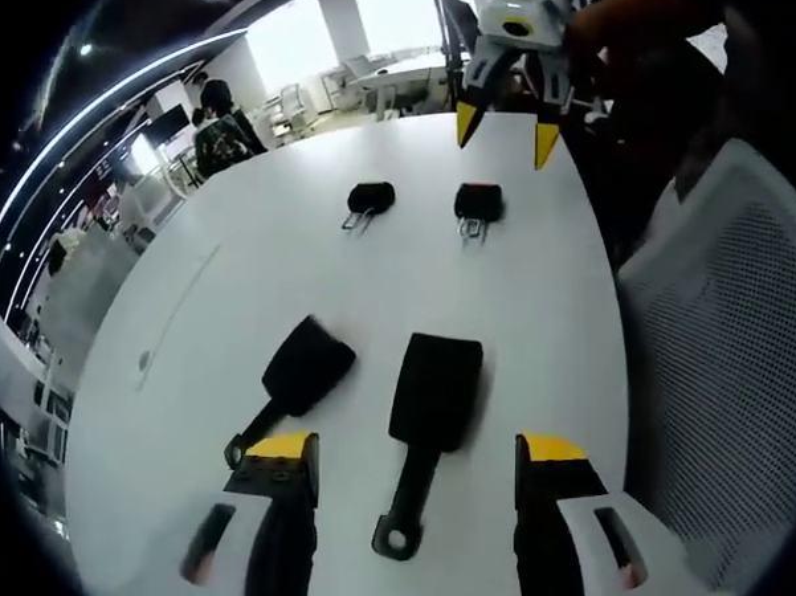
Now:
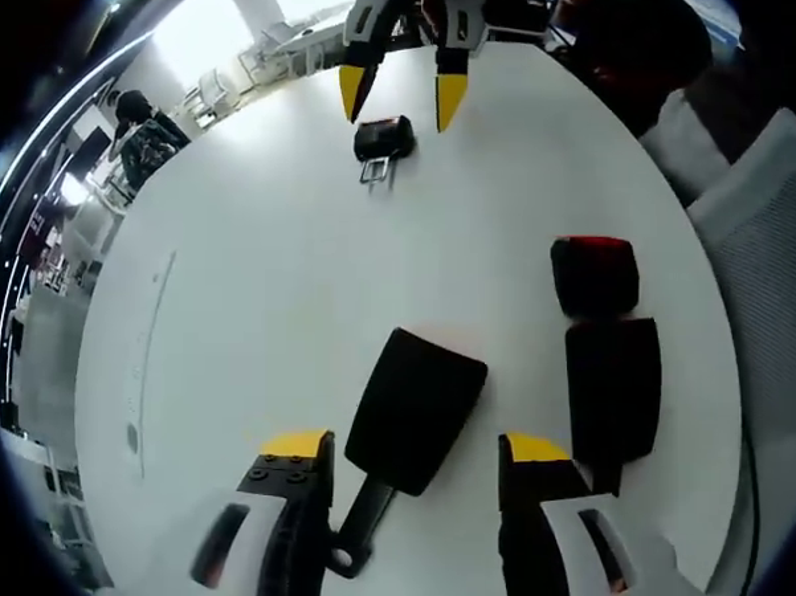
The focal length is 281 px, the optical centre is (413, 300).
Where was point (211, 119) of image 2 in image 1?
[286, 130]
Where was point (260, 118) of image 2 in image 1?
[308, 153]
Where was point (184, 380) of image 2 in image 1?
[198, 326]
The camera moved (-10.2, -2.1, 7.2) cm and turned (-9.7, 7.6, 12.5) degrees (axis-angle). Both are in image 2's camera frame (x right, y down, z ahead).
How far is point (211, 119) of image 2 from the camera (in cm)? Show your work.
Same point in image 1: (286, 130)
Lens distortion: too large to triangulate
Estimated depth ≈ 231.8 cm
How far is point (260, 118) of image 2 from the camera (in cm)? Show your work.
Same point in image 1: (308, 153)
Lens distortion: too large to triangulate
Estimated depth ≈ 37.6 cm
